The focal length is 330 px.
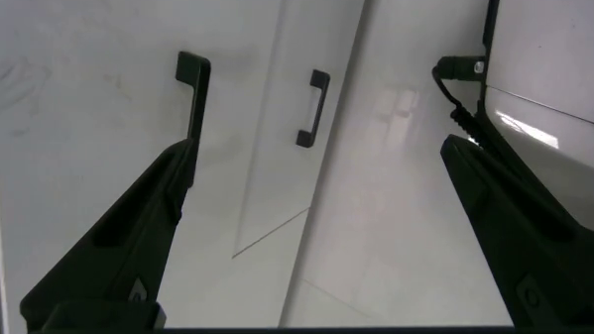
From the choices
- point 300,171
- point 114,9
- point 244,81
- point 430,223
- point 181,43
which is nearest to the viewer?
point 114,9

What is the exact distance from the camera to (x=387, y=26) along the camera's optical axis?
547 millimetres

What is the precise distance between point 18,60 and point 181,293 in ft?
0.787

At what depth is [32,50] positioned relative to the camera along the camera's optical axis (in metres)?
0.158

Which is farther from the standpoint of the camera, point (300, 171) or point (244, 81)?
point (300, 171)

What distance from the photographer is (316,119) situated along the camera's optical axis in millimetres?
414

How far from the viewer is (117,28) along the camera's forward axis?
186 millimetres

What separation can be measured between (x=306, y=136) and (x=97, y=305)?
1.167 feet

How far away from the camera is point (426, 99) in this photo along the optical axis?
54.2cm

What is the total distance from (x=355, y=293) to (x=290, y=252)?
10.41 inches

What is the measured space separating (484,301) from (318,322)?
0.348 m

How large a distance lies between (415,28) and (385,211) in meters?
0.324

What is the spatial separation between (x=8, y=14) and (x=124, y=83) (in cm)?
6.0

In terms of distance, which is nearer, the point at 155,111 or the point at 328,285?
the point at 155,111

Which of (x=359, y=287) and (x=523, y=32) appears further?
(x=359, y=287)

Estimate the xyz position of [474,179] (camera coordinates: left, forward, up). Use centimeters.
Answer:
(-5.9, 10.6, -0.4)

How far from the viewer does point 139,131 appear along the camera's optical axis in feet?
0.717

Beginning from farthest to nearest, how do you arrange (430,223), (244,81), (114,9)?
(430,223)
(244,81)
(114,9)

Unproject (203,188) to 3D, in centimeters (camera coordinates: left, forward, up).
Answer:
(8.4, 29.4, -2.0)

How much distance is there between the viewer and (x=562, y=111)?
29.7cm

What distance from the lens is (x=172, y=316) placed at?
1.042 ft

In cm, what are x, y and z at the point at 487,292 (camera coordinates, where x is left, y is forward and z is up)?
(-33.6, 56.4, -22.2)

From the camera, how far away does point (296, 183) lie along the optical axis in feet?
1.390
